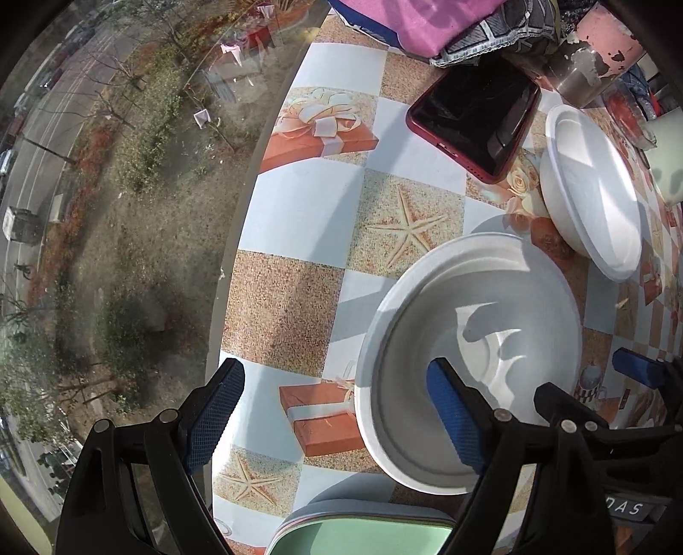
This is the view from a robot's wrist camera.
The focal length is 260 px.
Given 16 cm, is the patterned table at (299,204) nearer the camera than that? yes
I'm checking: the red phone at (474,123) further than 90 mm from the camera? yes
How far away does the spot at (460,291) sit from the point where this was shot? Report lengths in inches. The spot at (460,291) sits about 4.5 in away.
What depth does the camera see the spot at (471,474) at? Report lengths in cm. 8.7 cm.
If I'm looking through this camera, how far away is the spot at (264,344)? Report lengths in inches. 4.7 in.
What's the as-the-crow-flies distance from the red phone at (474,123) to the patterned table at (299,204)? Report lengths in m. That's roughly 0.113 m.
